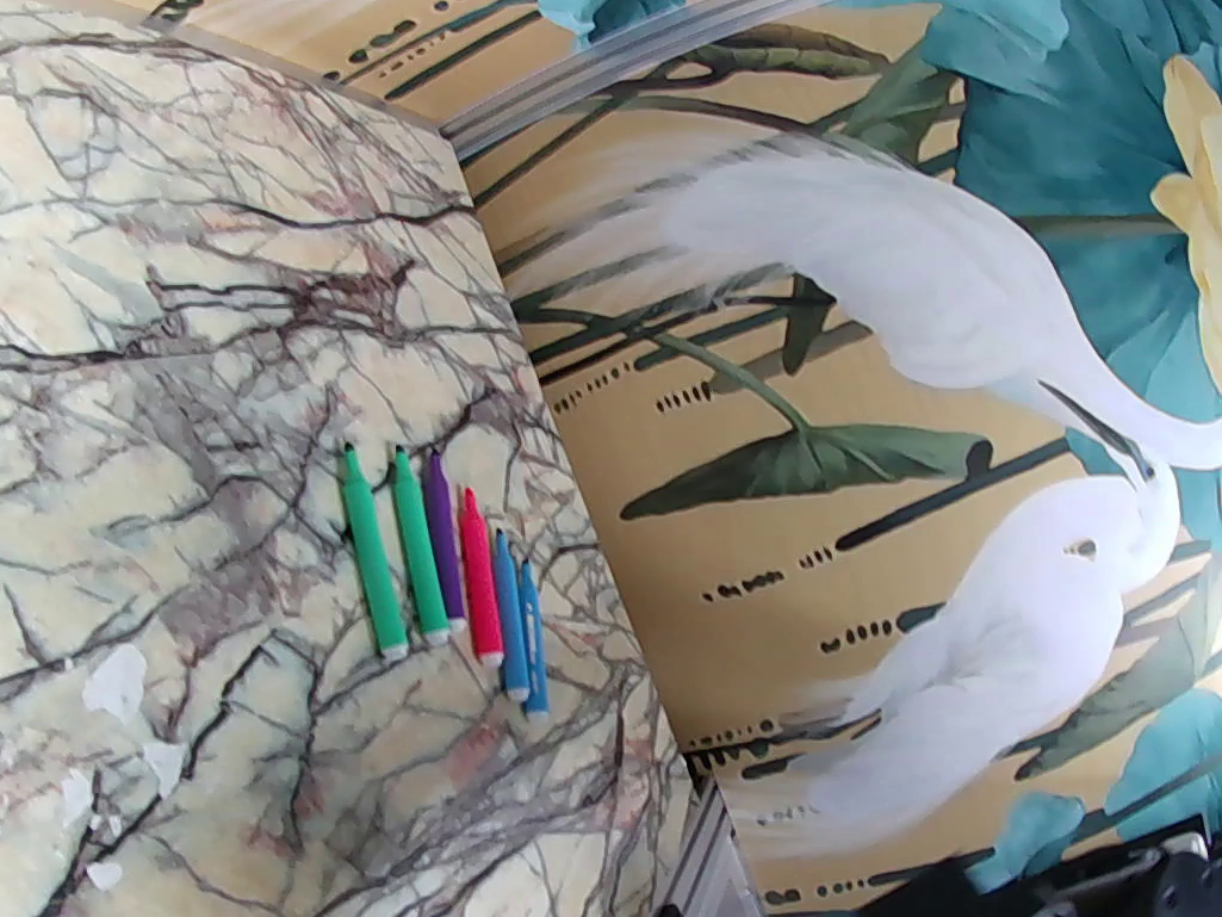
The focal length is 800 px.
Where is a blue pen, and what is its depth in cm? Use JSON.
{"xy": [518, 670], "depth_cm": 51.4}
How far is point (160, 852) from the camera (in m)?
0.243
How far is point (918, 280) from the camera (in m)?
0.666
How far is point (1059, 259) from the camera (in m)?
0.624
